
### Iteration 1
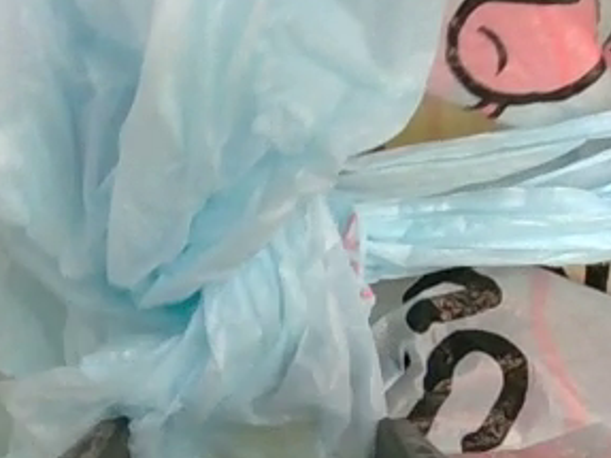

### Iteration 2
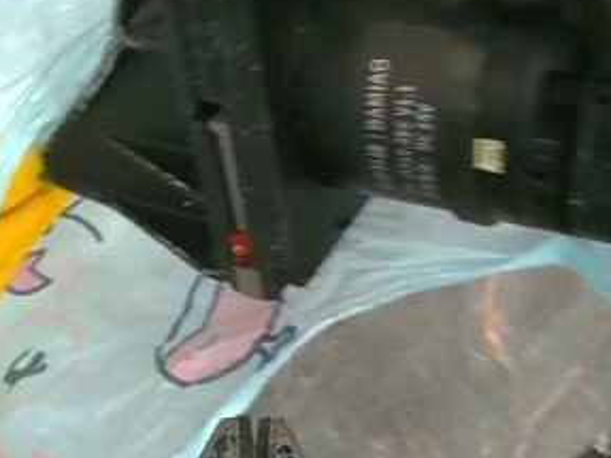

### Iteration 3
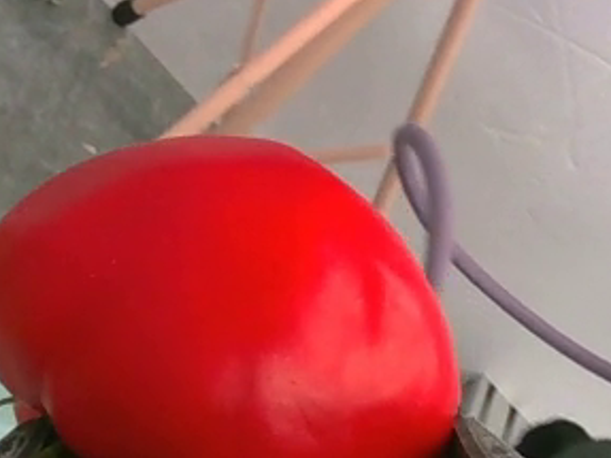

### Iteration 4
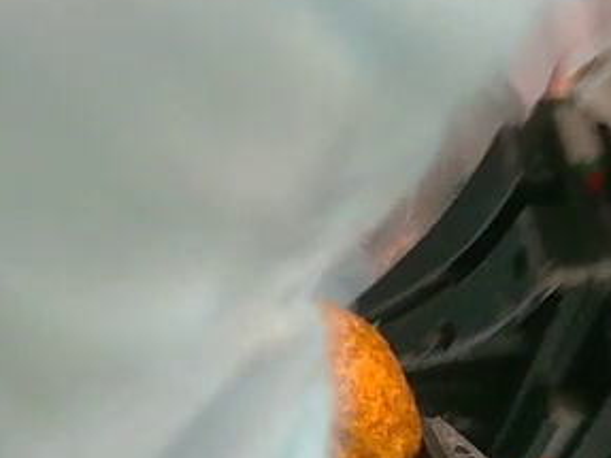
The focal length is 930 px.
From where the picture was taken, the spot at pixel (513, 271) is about 22.1 centimetres away.
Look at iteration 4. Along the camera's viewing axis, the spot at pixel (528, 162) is 22.6 centimetres out.
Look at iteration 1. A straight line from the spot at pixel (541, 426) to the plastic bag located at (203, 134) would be 9.4 centimetres long.
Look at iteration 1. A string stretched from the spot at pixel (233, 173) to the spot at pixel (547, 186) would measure 7.0 centimetres.
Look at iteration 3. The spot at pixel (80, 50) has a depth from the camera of 69.5 centimetres.
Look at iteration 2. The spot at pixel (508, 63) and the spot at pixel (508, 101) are 0.7 centimetres apart.
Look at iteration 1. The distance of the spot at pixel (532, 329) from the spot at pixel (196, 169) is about 8.7 centimetres.
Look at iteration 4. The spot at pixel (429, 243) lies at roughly 25.7 centimetres from the camera.
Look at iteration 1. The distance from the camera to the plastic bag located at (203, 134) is 12.0 centimetres.
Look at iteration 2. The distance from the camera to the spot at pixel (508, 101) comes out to 16.9 centimetres.
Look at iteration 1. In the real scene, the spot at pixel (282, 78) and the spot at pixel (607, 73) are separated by 8.3 centimetres, point to point.
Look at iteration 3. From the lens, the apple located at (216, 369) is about 12.0 centimetres away.
